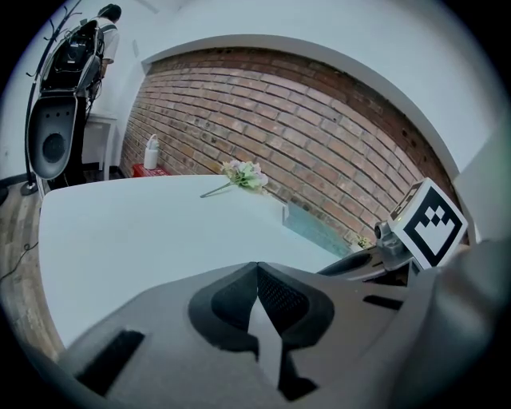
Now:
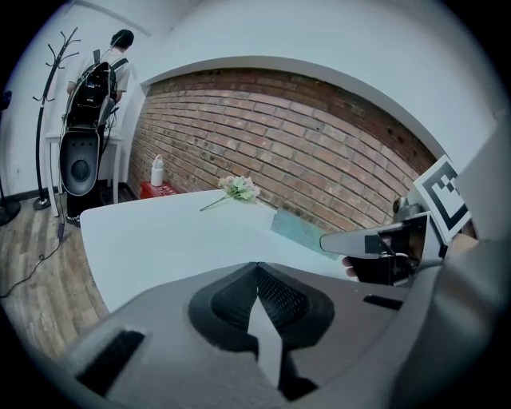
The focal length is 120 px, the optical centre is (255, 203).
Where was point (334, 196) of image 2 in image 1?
[345, 193]
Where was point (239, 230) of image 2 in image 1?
[251, 224]
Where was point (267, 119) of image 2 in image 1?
[281, 102]
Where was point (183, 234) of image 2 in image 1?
[178, 229]
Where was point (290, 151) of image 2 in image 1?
[303, 139]
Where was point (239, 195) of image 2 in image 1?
[245, 182]
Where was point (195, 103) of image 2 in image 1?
[199, 81]
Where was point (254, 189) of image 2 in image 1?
[262, 177]
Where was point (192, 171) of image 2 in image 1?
[190, 154]
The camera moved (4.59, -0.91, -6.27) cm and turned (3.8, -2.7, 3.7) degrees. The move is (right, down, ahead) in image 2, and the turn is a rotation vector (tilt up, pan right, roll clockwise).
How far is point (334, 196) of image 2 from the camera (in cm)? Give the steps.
Same point in image 1: (345, 193)
Lens distortion: too large to triangulate
Estimated depth ≈ 49.5 cm
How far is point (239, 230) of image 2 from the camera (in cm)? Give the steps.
Same point in image 1: (251, 224)
Lens distortion: small
With the camera's turn undone = (251, 224) rotated by (-3.8, 2.7, -3.7) degrees = (258, 232)
Disparity in x = 258 - 239 = 19 px
Pixels from centre = 258 - 255 = 3 px
Depth = (focal length × move right - pixels from centre × move ahead) / disparity = (120 × 4.59 - 3 × (-6.27)) / 19 = (550.8 - (-18.81)) / 19 = 569.61 / 19 = 30.0 cm
